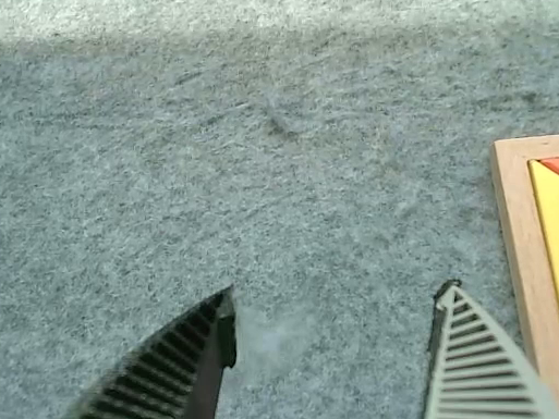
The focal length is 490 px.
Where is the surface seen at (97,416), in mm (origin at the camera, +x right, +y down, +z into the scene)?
(-31, 36, 83)

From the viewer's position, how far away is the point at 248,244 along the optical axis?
0.19 metres

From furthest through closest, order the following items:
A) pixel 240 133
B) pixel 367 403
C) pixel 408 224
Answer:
pixel 240 133 → pixel 408 224 → pixel 367 403

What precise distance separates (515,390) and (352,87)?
14.8 centimetres

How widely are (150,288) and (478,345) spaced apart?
0.412 ft

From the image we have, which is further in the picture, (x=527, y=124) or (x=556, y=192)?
(x=527, y=124)

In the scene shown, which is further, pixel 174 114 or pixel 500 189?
pixel 174 114

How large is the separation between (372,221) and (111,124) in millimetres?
124

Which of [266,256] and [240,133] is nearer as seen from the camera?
[266,256]

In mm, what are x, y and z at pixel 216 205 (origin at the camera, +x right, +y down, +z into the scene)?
(-26, -2, 199)

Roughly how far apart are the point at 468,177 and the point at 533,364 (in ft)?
0.23

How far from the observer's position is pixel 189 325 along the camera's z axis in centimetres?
11.1

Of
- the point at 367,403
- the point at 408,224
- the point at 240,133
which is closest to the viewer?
the point at 367,403

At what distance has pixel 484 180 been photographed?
0.615 feet

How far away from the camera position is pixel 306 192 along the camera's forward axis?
0.642 ft

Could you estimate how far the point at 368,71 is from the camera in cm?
21.3

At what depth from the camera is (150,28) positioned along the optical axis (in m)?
0.24

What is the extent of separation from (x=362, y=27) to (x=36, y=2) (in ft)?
0.56

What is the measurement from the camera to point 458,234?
0.594 ft

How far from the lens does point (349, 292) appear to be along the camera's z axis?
17.8 centimetres

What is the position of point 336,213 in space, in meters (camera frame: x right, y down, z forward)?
(0.022, 0.002, 0.190)

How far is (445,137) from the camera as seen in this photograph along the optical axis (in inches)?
7.72

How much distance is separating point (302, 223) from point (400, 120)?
0.06m
